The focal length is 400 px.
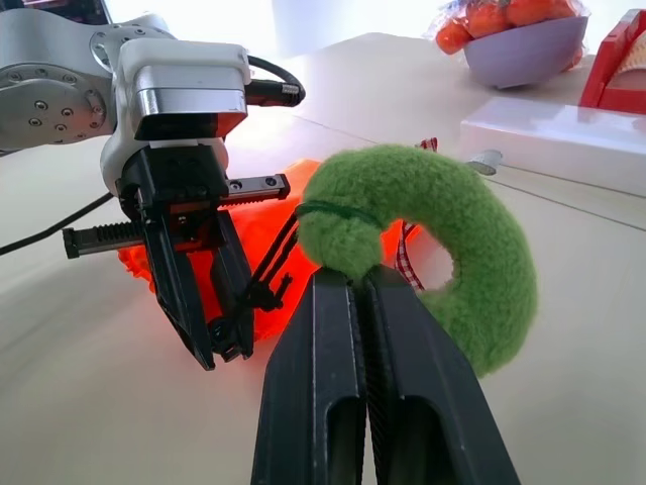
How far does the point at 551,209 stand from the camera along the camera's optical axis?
0.986 feet

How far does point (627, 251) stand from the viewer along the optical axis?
25.4cm

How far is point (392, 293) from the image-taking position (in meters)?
0.081

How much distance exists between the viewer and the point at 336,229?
0.090 meters

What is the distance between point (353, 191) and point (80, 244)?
0.539 feet

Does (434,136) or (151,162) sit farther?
(434,136)

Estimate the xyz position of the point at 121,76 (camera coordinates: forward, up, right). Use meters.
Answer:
(0.154, 0.065, -0.077)

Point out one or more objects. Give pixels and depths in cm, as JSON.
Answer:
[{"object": "small white cap", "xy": [485, 159], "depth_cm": 37.2}]

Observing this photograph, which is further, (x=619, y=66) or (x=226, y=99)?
(x=619, y=66)

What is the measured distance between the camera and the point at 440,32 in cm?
49.1

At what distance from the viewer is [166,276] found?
0.170 metres

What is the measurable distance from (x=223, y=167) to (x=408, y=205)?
126mm

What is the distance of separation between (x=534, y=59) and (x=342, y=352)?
51.4 centimetres

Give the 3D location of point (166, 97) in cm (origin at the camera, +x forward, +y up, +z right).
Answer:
(14.8, 5.5, -5.7)

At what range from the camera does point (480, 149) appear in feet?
1.257

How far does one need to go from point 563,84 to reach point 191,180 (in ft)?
1.642

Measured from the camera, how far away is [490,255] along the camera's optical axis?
94 millimetres

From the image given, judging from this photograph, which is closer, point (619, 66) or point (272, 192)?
point (272, 192)
